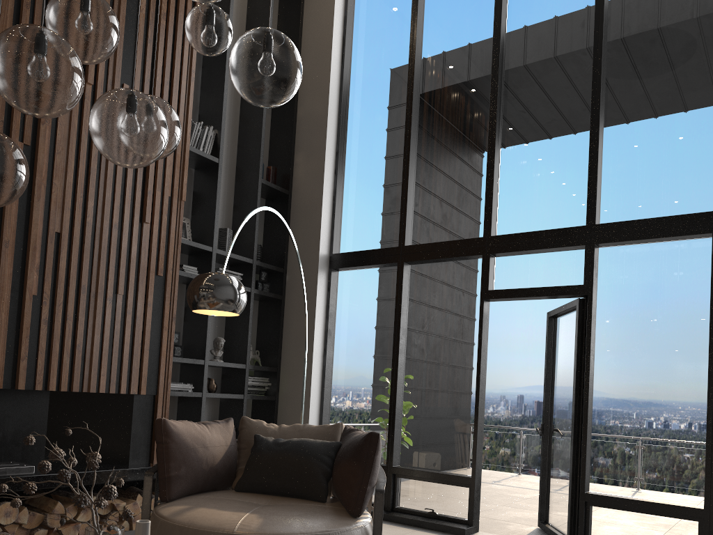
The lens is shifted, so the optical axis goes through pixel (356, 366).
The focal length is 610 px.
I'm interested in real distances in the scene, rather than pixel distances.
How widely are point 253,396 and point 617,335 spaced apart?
3.32 metres

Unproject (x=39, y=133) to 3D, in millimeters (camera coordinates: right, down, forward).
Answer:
(-2112, -1553, 4059)

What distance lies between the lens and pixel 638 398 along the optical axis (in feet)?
14.8

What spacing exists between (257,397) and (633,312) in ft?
11.3

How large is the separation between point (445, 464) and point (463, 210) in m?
2.28

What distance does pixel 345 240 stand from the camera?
6.24m

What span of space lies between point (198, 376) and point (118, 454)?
3.51 ft

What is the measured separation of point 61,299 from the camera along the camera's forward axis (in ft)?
13.8

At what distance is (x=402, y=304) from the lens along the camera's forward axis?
5681 millimetres

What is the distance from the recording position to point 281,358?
627cm

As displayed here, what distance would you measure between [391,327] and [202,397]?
73.8 inches

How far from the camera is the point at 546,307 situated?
22580 mm

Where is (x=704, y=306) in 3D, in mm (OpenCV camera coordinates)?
(2463, -424, 4317)

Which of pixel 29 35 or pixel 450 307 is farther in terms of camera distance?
pixel 450 307

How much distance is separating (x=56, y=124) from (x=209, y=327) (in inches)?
78.4

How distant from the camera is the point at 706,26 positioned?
4.44 m

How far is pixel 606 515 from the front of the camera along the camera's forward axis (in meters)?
4.57

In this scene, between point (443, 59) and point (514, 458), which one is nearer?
point (443, 59)

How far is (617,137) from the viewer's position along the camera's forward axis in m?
4.74

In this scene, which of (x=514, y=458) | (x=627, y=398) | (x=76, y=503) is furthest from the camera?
(x=514, y=458)

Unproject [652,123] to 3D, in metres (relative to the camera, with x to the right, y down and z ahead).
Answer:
(2.23, -1.84, 4.61)

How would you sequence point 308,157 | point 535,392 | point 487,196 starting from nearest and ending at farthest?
point 487,196, point 308,157, point 535,392

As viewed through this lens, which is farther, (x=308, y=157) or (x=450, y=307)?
(x=308, y=157)
